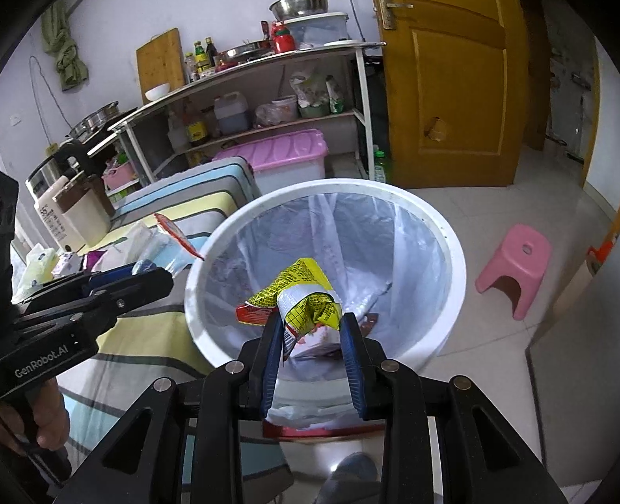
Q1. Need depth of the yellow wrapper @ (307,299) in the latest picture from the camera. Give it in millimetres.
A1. 113 millimetres

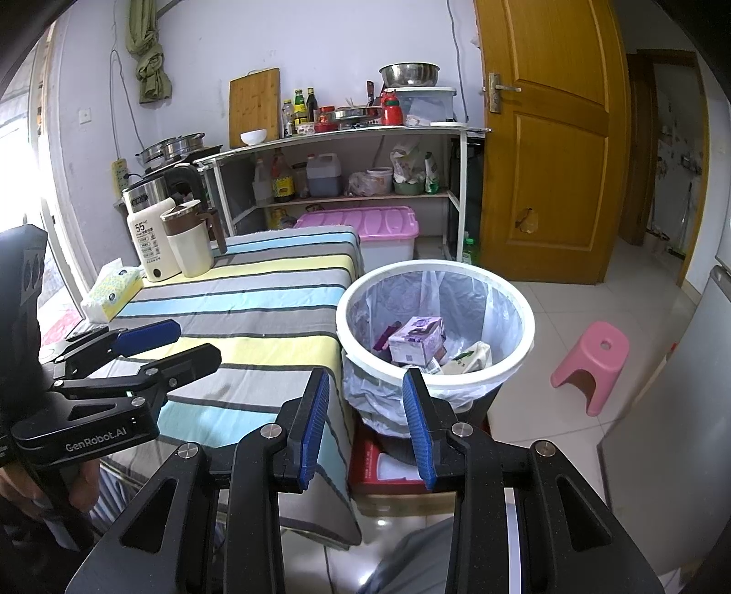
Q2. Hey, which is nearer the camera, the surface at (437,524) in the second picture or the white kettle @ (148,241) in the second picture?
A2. the surface at (437,524) in the second picture

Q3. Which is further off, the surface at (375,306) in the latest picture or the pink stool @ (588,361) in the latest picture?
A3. the pink stool @ (588,361) in the latest picture

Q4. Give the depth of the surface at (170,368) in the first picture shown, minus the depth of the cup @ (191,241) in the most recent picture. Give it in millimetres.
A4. -295 millimetres

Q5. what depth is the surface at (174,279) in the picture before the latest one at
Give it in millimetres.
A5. 219 millimetres

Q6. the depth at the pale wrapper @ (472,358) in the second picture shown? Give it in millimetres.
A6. 348 millimetres

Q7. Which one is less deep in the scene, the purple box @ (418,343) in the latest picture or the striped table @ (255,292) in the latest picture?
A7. the purple box

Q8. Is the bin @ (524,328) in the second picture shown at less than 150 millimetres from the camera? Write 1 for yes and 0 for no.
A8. 0

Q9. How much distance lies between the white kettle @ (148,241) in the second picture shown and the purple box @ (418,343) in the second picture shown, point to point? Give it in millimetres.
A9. 551 millimetres

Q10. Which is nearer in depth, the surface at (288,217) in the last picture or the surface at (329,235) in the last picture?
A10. the surface at (329,235) in the last picture

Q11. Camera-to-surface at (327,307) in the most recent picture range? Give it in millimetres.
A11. 361 millimetres

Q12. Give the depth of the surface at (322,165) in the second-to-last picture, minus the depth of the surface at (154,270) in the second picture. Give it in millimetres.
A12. 417 millimetres

